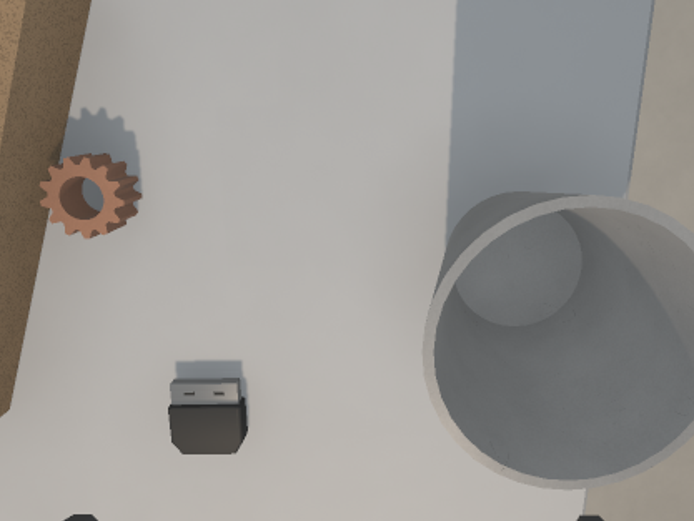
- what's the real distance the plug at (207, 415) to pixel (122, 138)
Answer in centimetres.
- 11.3 cm
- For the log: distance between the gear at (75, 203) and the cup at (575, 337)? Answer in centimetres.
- 19.2 cm
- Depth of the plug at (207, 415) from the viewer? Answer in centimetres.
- 26.3 cm
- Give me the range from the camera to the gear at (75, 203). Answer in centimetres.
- 24.8 cm
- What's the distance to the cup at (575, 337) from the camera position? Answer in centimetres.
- 22.7 cm
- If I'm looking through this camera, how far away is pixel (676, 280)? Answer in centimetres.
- 17.1 cm
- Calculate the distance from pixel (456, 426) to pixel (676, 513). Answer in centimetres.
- 132.6 cm
